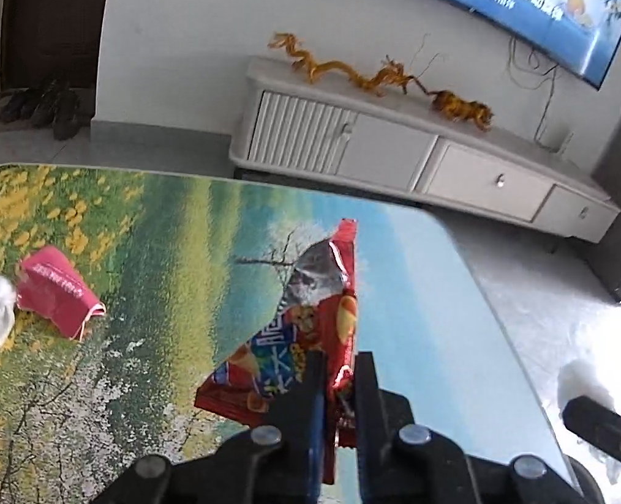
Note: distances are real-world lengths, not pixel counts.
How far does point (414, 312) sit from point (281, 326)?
8.56 inches

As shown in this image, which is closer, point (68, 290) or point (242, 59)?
point (68, 290)

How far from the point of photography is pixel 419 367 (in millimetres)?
274

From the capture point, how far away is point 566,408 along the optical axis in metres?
0.137

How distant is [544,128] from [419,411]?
1718 millimetres

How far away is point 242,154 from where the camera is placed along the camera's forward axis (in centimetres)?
112.7

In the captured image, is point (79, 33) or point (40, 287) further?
point (79, 33)

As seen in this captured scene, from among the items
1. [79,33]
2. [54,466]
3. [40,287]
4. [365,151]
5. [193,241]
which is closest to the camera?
[54,466]

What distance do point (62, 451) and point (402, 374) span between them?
0.239 meters

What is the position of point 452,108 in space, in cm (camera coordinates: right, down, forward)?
(49.9, -52.1, 121.2)

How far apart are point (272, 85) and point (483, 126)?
0.806 meters

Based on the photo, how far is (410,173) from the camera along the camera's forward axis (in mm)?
1227

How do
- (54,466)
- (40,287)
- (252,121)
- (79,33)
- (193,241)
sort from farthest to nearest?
(79,33)
(252,121)
(193,241)
(40,287)
(54,466)

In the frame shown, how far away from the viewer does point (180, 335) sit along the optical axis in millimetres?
245

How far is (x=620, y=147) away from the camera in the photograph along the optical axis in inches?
56.81

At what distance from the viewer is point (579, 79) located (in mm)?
1272

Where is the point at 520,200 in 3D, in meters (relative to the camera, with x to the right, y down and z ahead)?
(0.846, -0.217, 1.343)

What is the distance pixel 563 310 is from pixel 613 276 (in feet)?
1.929

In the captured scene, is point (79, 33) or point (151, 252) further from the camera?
point (79, 33)

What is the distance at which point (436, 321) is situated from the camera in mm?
319

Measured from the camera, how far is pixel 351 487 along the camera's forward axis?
19.0 centimetres

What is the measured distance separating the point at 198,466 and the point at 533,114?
1802 mm

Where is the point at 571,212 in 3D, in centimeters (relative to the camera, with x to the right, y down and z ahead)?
(117.1, -18.9, 139.5)
